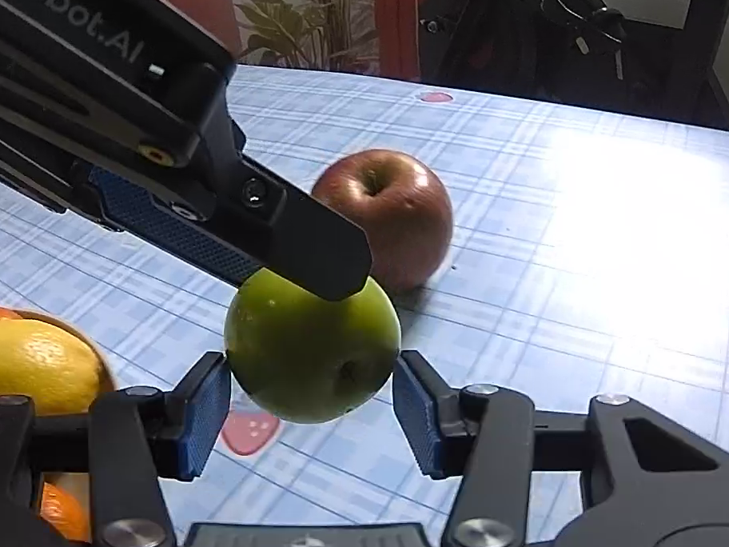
Q1. If this photo were converted to a disparity image with closer points shown lighter, which would be darker, the red apple at (384, 191) or the green apple at (309, 357)?
A1. The red apple.

Q2. If you scatter-plot the objects' pixel coordinates on matplotlib's default y-up axes without inverting them, which of the red apple at (384, 191) or the green apple at (309, 357) is plotted higher?
A2. The green apple.

